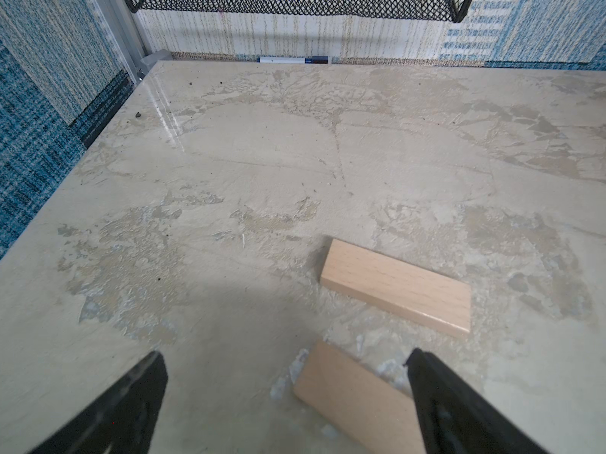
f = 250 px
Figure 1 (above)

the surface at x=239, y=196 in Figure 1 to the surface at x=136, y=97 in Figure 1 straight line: 21.6 cm
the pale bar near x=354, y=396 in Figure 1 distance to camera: 13.6 cm
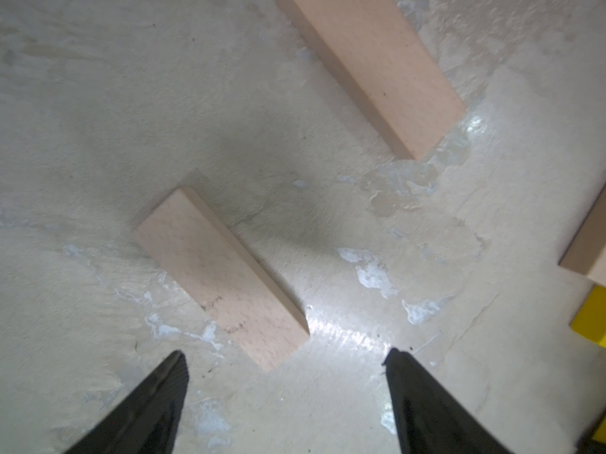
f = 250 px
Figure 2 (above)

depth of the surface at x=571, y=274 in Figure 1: 18.0 cm
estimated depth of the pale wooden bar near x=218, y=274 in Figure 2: 11.5 cm
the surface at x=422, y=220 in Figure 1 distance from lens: 20.5 cm
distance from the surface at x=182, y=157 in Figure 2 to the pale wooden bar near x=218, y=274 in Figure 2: 5.3 cm
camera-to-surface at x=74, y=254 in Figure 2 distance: 11.8 cm
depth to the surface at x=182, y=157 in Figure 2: 11.5 cm
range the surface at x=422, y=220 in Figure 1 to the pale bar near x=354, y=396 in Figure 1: 13.1 cm
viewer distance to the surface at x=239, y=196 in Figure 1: 22.4 cm
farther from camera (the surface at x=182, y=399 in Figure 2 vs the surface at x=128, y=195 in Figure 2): The surface at x=128, y=195 in Figure 2
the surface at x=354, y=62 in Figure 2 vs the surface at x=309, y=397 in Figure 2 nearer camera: The surface at x=354, y=62 in Figure 2
